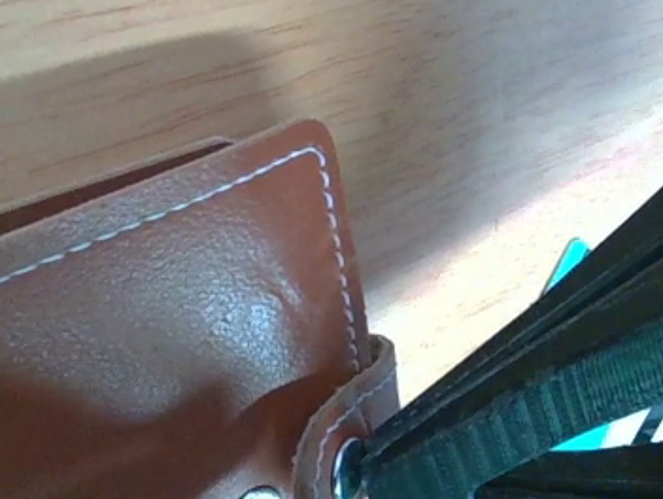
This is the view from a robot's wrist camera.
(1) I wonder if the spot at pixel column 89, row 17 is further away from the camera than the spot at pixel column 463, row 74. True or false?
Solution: False.
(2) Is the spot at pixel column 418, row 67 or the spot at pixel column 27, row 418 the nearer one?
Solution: The spot at pixel column 27, row 418.
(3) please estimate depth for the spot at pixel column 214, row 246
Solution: About 9.0cm.
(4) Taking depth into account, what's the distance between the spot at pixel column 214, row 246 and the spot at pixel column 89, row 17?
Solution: About 3.0cm.
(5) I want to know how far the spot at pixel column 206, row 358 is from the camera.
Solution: About 9.3cm.
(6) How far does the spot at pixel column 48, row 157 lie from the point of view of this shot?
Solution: About 9.0cm.
